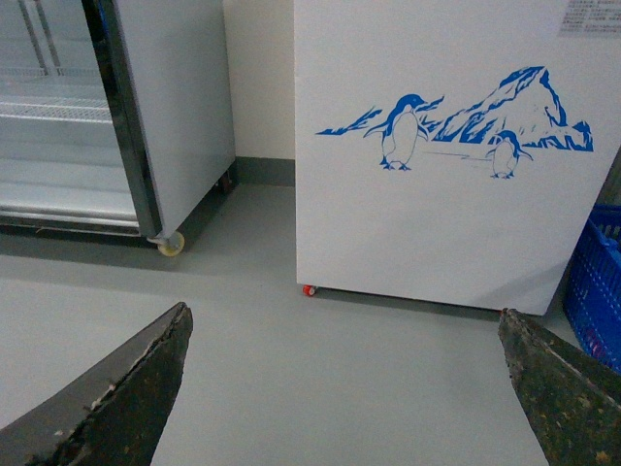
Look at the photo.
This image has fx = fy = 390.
What's the z-distance of point 559,446 from the camera?
(A) 3.1 inches
(B) 1.5 inches
=> (A)
Please compare point 602,426 and point 566,193 and say which is nearer to the camera.
(A) point 602,426
(B) point 566,193
=> (A)
So is point 587,406 further from the camera than 2 inches, would you say?
(A) Yes
(B) No
=> (A)
How far into the scene is point 109,407, counting from the camera?
(A) 1.3 inches
(B) 2.6 inches
=> (B)
